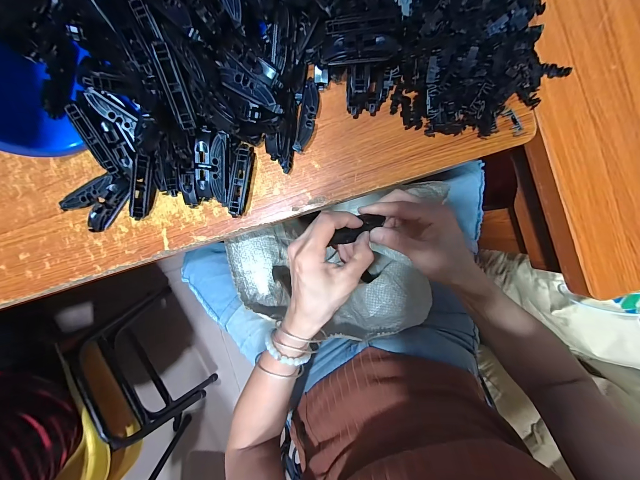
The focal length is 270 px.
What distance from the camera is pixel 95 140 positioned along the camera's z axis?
297 millimetres

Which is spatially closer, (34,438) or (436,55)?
(436,55)

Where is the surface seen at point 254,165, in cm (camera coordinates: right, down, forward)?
(-7.9, -8.9, 32.4)

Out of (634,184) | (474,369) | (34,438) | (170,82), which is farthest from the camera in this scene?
(34,438)

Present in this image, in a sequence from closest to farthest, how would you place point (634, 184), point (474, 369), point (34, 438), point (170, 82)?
point (170, 82) → point (634, 184) → point (474, 369) → point (34, 438)

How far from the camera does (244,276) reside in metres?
0.422

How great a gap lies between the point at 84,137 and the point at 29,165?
0.118 m

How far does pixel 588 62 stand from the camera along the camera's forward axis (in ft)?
0.985

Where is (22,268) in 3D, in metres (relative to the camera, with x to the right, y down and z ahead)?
(-0.378, 0.037, 0.341)

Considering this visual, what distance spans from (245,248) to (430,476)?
1.149 ft

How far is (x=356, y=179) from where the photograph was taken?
0.319m

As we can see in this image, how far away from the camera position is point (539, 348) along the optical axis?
29.1 centimetres

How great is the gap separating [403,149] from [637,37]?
278 millimetres

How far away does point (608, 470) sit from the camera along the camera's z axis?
23.2 centimetres

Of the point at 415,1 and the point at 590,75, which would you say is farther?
the point at 590,75

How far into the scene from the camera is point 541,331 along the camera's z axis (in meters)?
0.292

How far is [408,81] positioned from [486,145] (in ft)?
0.378

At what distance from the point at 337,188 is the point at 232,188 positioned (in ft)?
0.400

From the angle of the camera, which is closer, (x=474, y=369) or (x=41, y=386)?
(x=474, y=369)

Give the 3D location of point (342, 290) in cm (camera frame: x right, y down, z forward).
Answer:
(2.1, 4.6, 24.6)

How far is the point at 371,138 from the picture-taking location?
317 millimetres

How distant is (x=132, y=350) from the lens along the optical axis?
27.60 inches

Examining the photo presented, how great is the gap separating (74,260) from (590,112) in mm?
638
